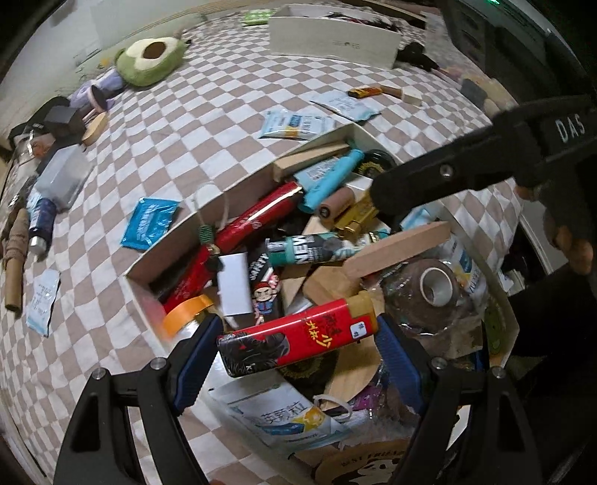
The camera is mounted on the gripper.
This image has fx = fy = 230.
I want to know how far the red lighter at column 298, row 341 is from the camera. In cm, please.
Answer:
Roughly 10 centimetres.
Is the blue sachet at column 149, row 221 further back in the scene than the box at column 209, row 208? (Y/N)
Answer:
Y
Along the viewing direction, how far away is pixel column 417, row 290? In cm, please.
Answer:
Roughly 14 centimetres.
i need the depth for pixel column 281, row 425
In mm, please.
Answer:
It's about 129 millimetres away.
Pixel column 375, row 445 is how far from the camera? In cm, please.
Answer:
Looks like 12 centimetres.
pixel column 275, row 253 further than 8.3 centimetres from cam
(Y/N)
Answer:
Y
